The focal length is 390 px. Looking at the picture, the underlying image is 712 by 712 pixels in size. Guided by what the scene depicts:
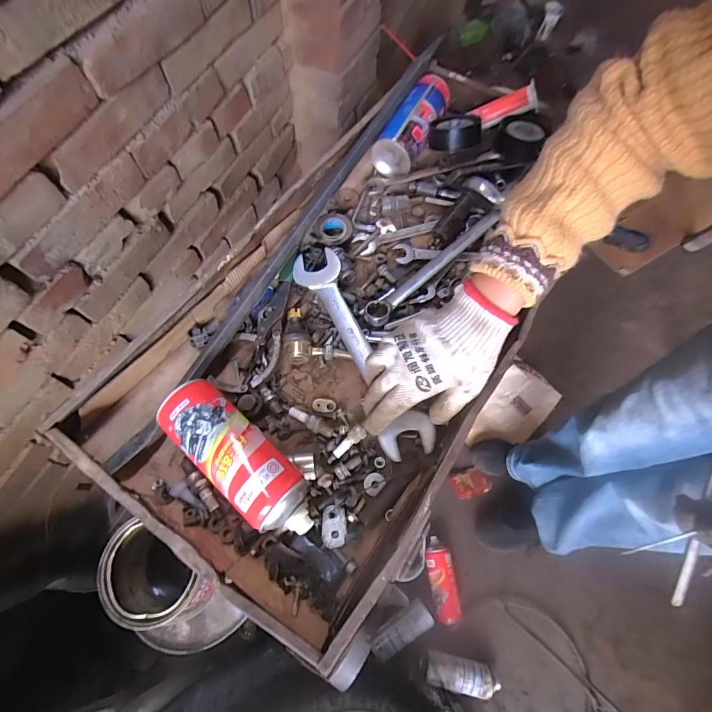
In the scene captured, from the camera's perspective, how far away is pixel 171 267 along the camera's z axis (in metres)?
0.770

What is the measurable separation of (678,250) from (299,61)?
1453 millimetres

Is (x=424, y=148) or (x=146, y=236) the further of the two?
(x=146, y=236)

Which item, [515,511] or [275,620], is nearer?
[275,620]

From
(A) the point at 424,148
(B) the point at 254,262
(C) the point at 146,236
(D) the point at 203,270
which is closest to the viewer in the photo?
(B) the point at 254,262

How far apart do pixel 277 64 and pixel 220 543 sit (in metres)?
0.853

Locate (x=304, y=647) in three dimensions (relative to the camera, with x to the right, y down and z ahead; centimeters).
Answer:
(-4.3, 24.4, 32.3)

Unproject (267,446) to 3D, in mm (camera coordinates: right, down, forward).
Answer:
(-86, 89, 379)

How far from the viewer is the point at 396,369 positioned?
385mm

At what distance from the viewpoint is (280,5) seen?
69.9 cm

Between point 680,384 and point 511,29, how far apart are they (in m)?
2.171

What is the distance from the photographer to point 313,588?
0.381 meters

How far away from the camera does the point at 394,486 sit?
407 mm

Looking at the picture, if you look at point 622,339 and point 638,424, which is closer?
point 638,424

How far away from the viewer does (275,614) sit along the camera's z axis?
1.130 feet

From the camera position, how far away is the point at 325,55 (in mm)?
802

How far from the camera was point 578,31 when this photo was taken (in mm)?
1952

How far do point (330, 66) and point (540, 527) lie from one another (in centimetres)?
116.3

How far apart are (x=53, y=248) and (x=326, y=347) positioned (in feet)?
1.339

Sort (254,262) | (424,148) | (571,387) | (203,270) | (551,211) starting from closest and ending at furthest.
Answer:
(551,211), (254,262), (424,148), (203,270), (571,387)

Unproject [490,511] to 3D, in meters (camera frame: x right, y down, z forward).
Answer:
(0.346, 0.401, 0.992)

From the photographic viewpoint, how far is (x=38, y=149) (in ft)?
1.525

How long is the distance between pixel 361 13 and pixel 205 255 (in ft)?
1.950
